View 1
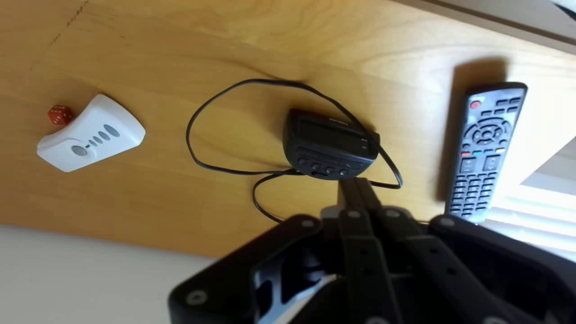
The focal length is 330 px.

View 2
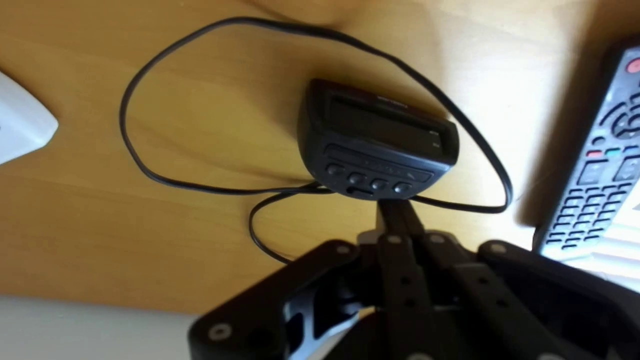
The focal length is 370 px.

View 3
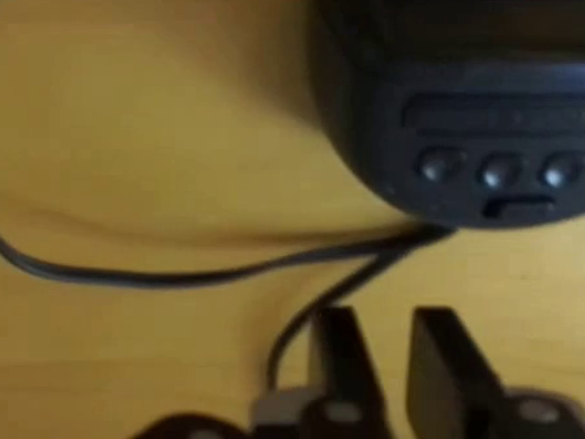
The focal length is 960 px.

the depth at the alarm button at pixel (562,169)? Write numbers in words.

twenty-three centimetres

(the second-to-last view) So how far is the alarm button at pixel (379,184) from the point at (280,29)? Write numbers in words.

ten centimetres

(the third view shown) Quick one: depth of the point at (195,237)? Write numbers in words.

twenty-eight centimetres

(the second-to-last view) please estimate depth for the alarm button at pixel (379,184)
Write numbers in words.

twenty-two centimetres

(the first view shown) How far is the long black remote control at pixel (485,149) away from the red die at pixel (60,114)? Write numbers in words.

forty-three centimetres

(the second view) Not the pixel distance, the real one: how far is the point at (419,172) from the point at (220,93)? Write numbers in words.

thirteen centimetres

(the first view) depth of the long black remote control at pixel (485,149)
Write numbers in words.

thirty-three centimetres

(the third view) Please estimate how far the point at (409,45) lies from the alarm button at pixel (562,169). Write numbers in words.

five centimetres

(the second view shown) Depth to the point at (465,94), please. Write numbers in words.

twenty-two centimetres

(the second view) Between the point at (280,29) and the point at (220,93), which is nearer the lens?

the point at (280,29)

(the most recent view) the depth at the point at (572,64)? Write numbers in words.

twenty-one centimetres

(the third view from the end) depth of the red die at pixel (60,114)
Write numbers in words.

thirty-four centimetres

